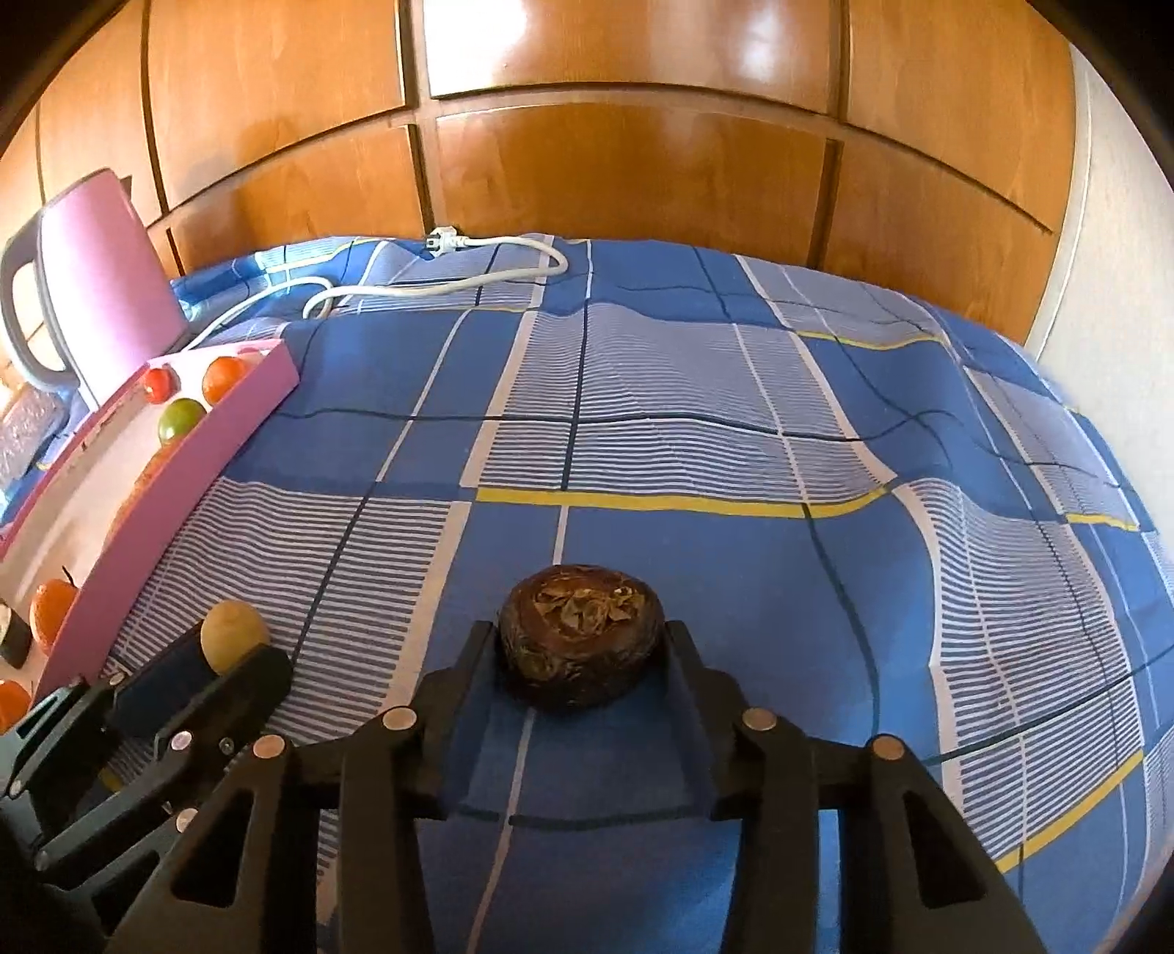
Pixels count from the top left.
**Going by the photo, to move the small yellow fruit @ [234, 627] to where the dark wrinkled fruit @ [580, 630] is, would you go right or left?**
right

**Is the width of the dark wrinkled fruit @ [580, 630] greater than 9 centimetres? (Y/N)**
N

